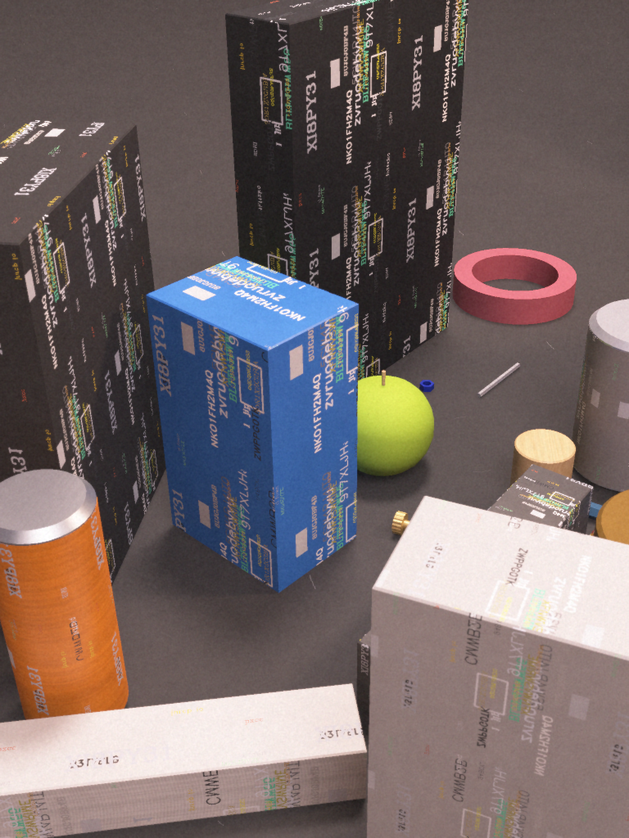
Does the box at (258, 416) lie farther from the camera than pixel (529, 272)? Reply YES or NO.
NO
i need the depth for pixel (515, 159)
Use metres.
1.229 m
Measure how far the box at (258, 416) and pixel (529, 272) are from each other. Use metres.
0.482 m
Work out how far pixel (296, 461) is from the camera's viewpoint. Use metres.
0.558 m
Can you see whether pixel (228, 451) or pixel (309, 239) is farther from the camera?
pixel (309, 239)
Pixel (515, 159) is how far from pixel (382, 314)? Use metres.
0.543 m
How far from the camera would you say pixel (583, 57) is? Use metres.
1.637 m
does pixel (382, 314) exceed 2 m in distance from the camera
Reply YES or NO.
NO
